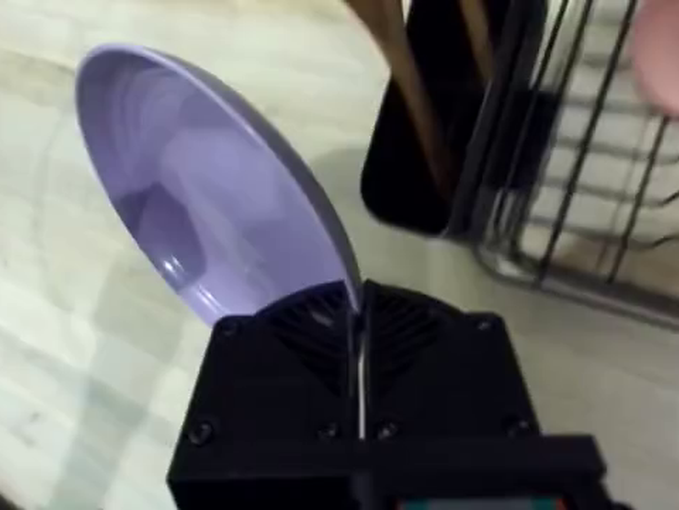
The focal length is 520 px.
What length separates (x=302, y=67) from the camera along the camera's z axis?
43.3cm

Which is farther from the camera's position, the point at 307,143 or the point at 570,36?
the point at 307,143

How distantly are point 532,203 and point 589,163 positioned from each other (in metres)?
0.045

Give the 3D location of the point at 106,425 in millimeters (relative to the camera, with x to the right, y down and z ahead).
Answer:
(-214, 157, 485)

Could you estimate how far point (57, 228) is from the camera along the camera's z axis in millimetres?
522

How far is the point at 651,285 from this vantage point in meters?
0.334

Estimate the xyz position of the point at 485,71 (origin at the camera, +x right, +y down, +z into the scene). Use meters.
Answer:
(0.079, -0.099, 0.275)

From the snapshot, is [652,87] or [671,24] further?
[652,87]

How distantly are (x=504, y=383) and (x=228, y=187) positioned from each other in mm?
147

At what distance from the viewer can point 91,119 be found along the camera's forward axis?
0.751 ft

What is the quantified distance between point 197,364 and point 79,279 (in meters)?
0.156

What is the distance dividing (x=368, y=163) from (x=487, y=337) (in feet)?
0.490

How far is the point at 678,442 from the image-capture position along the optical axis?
325 mm

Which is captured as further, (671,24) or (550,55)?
(550,55)

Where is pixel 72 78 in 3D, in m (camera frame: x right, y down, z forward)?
(-0.269, -0.179, 0.527)

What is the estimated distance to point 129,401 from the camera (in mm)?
477

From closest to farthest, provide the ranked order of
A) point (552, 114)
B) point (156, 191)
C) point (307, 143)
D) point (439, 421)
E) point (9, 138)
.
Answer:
point (439, 421) → point (156, 191) → point (552, 114) → point (307, 143) → point (9, 138)

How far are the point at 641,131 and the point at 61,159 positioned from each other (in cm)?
51.5

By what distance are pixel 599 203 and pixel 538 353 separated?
0.111 meters

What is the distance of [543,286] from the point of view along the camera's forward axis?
358mm

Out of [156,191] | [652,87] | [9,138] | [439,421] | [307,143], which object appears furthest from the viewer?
[9,138]

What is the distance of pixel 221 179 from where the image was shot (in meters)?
0.227

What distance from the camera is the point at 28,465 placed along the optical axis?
1.690ft
